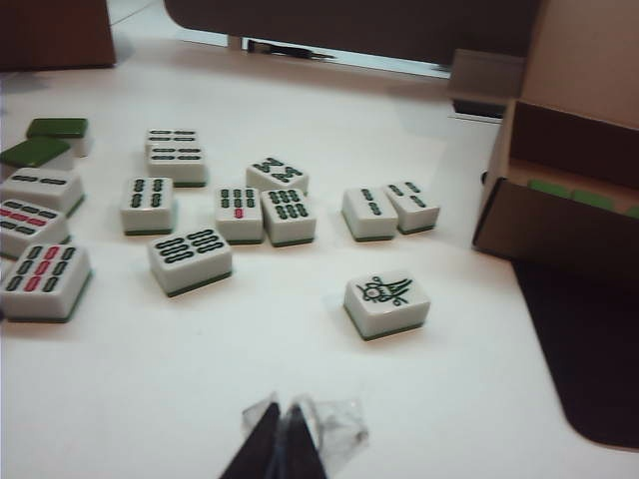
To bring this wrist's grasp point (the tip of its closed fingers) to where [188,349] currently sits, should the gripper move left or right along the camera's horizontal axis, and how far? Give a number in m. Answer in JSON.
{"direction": "left", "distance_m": 0.068}

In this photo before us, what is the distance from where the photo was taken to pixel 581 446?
232 millimetres

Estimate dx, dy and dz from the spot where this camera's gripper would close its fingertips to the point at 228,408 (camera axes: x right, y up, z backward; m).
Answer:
(-0.040, -0.046, -0.131)

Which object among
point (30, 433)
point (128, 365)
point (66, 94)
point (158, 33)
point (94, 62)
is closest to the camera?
point (30, 433)

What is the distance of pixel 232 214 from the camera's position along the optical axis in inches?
12.52

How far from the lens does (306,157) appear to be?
446 mm

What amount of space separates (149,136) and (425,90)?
404 millimetres

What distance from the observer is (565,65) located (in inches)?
18.45

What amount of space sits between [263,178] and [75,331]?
17.6cm

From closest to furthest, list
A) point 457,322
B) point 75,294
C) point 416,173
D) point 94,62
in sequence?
point 75,294
point 457,322
point 416,173
point 94,62

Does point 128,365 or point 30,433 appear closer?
point 30,433

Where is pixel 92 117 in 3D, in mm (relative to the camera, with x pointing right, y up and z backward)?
(-239, 125, -462)

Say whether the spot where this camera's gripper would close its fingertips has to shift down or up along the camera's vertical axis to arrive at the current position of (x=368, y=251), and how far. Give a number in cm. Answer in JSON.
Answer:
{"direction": "up", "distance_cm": 2.9}

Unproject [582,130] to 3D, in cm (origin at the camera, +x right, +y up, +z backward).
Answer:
(25.0, 10.9, -44.8)

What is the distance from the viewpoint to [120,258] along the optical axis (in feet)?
0.989

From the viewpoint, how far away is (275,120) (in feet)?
1.665

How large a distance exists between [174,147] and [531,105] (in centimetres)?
34.4

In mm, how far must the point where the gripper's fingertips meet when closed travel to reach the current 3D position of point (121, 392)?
165

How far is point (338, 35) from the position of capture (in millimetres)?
661

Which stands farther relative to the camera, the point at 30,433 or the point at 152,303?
the point at 152,303

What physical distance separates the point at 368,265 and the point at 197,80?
1.272 feet

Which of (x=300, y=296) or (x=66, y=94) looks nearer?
(x=300, y=296)

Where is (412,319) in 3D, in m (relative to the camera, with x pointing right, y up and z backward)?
(0.051, -0.048, -0.274)

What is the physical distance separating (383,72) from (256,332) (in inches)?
21.31

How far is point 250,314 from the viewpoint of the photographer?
0.276 metres

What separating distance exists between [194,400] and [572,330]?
23.5 cm

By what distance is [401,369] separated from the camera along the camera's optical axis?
0.257m
